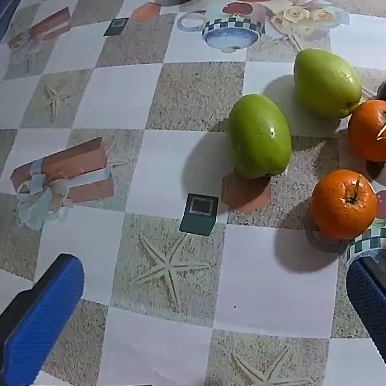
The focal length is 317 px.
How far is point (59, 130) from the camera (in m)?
0.242
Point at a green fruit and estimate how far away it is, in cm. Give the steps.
Pixel: (259, 136)
Endpoints: (227, 139), (289, 131)
Apparent span = √((289 - 227)² + (139 - 131)²) = 63 px
Physical span ≈ 3.5 cm
Distance from the camera = focal length × physical span / apparent span = 317 × 3.5 / 63 = 17.6 cm
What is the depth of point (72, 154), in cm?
22.9
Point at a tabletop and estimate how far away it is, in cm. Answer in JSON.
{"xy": [156, 121], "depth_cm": 22.7}
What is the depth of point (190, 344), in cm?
16.1
